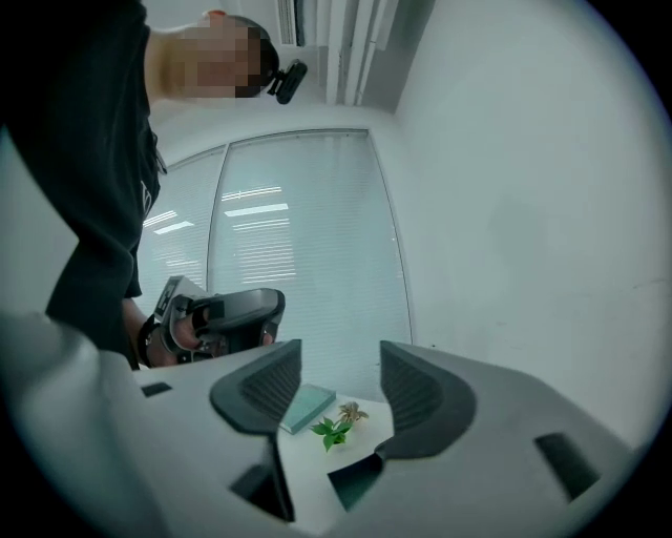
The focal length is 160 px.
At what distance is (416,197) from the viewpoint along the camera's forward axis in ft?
2.91

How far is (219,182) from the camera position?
892mm

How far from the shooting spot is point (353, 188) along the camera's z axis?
90.7cm

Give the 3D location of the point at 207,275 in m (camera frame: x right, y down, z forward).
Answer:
(-0.750, 0.058, 0.765)

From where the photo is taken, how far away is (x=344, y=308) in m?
0.77

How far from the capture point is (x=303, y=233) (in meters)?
0.84

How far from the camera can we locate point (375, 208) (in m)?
0.88

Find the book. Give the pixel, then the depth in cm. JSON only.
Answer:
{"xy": [308, 408], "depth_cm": 46.6}

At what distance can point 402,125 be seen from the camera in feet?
3.31

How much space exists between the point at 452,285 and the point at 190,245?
62.22 inches

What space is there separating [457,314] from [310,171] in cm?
121.1

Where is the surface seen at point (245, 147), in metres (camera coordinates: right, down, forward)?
(-0.725, -0.928, 0.972)

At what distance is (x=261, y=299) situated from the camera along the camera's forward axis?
160 mm

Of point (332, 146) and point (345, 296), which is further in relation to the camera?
point (332, 146)

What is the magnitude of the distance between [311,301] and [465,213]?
0.88m

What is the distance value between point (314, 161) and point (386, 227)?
25.84 inches

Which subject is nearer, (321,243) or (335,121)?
(321,243)

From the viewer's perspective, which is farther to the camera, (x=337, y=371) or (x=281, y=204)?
(x=281, y=204)
